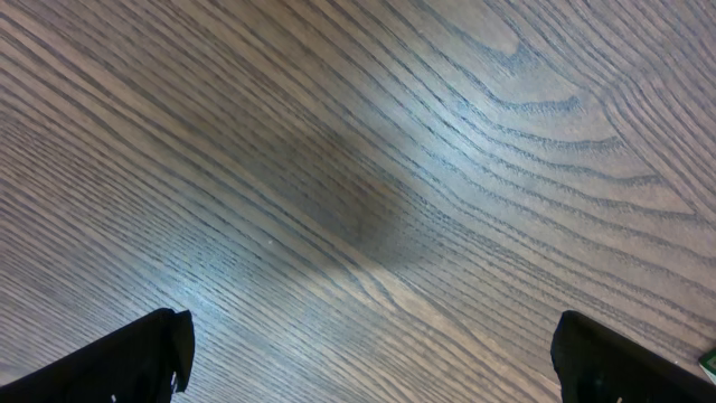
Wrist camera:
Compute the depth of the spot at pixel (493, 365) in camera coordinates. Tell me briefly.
The estimated depth of the spot at pixel (493, 365) from the camera is 21.0 centimeters.
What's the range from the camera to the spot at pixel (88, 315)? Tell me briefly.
Along the camera's viewing axis, the spot at pixel (88, 315) is 18.9 centimeters out.
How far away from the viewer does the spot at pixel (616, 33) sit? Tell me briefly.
The distance from the camera to the spot at pixel (616, 33) is 16.6 centimeters.
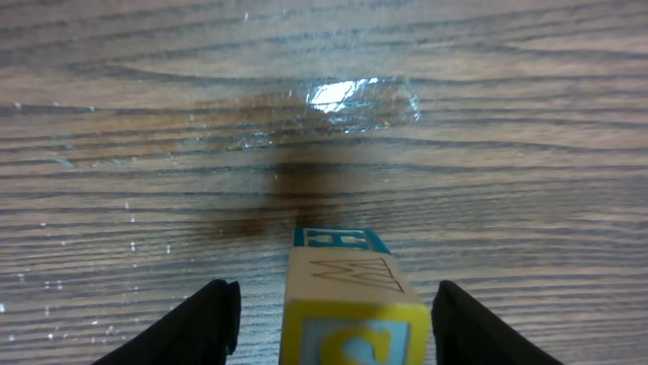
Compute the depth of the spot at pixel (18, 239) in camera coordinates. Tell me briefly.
The estimated depth of the spot at pixel (18, 239) from the camera is 11.8 centimeters.
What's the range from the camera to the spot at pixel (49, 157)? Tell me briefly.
Along the camera's viewing axis, the spot at pixel (49, 157) is 11.5 centimeters out.
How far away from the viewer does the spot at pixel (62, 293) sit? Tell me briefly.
The distance from the camera to the spot at pixel (62, 293) is 12.2 centimeters.
